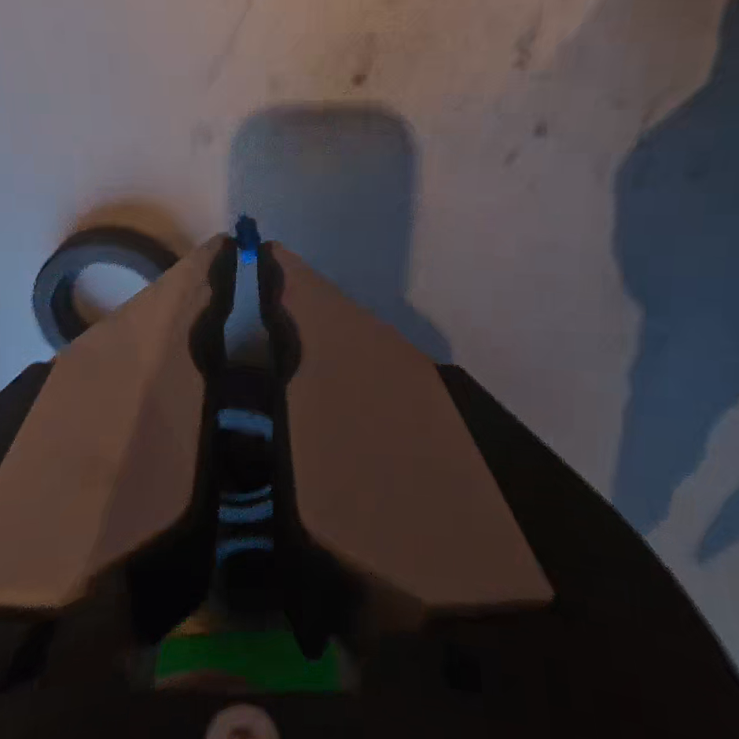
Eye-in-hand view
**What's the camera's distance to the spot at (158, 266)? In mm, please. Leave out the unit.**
158

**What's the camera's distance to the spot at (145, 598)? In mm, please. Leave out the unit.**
69

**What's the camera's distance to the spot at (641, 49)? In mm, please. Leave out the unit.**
158

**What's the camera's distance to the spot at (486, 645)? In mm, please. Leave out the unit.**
67

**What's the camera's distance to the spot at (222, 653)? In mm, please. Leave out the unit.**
240

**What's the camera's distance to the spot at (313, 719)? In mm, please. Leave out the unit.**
55

